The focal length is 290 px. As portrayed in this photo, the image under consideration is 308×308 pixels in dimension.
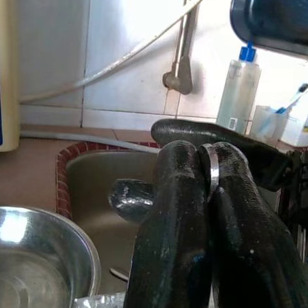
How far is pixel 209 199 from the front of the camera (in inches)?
2.90

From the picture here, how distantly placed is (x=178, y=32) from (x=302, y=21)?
0.249m

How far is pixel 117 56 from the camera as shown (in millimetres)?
511

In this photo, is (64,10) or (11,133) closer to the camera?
(11,133)

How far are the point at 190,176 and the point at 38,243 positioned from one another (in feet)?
0.701

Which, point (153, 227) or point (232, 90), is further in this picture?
point (232, 90)

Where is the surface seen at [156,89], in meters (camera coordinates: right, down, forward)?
(0.005, -0.127, 0.558)

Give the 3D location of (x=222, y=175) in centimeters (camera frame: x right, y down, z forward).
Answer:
(1.8, 0.6, 7.5)

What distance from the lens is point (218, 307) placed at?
66 millimetres

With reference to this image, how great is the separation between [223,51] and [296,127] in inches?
9.75

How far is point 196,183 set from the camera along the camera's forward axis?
0.236 feet

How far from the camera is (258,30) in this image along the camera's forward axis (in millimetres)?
538

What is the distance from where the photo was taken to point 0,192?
0.322 meters

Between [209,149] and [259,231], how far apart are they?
34 millimetres

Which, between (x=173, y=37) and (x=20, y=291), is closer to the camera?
(x=20, y=291)

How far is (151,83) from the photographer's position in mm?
550

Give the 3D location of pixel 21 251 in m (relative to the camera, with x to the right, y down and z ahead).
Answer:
(-0.109, 0.080, 0.248)

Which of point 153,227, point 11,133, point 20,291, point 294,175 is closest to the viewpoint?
point 153,227

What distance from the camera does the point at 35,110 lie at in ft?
1.650

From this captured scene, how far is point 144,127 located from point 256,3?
31.8 cm

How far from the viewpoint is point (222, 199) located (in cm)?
6.9

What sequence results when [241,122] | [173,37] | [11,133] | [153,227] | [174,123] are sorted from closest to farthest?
[153,227]
[174,123]
[11,133]
[173,37]
[241,122]

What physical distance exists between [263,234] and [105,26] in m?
0.499
